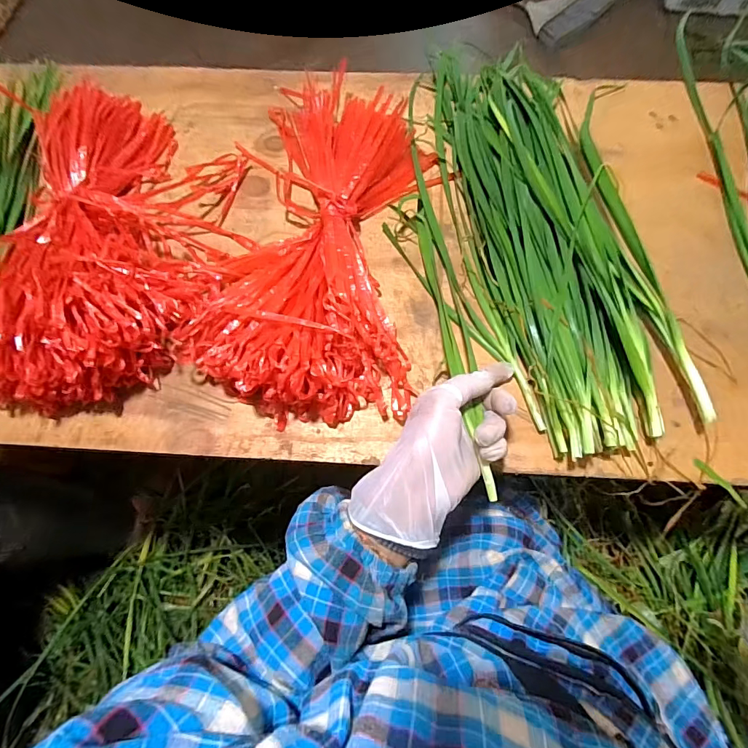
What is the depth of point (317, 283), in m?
0.384
